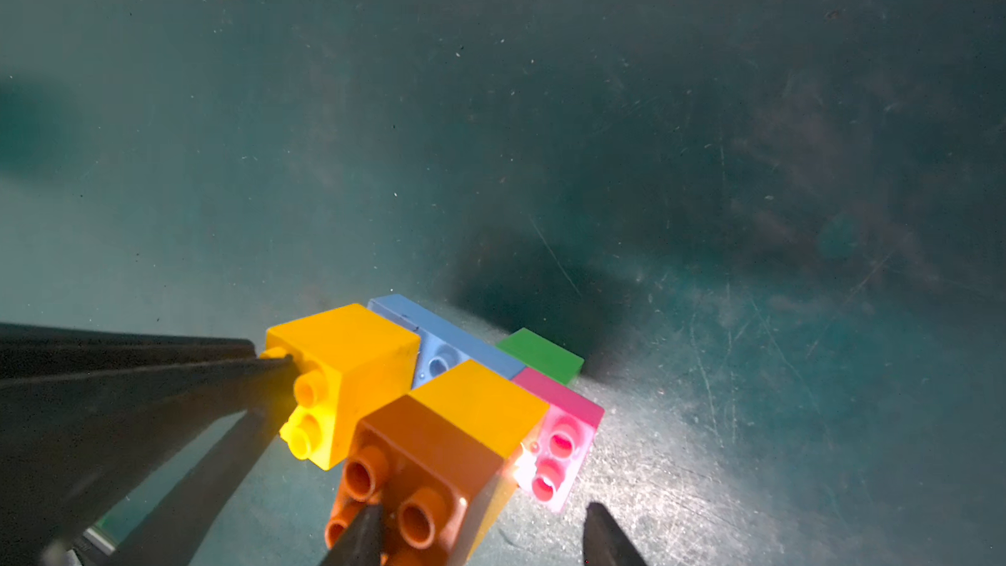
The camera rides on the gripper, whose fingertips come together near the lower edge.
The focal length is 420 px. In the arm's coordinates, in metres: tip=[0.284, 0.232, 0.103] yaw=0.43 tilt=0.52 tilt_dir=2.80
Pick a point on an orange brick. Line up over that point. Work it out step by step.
Orange brick: pixel (427, 464)
Where the gripper would land: (472, 533)
Offset right in the picture ≈ -0.006 m
Offset up in the picture ≈ 0.019 m
Picture right, in the arm's axes = (cos(yaw), sin(yaw)) = (cos(0.43), sin(0.43)) = (0.909, 0.417)
Picture up, in the arm's axes = (-sin(yaw), cos(yaw)) = (-0.417, 0.909)
Move = offset right * picture right + offset up * picture up = -0.006 * (0.909, 0.417) + 0.019 * (-0.417, 0.909) = (-0.013, 0.015) m
New position = tip + move = (0.284, 0.232) + (-0.013, 0.015) = (0.271, 0.247) m
Distance to move = sqrt((-0.013)^2 + 0.015^2) = 0.01985 m
Lined up to begin with (within 0.02 m)? 0.01985 < 0.02, so yes
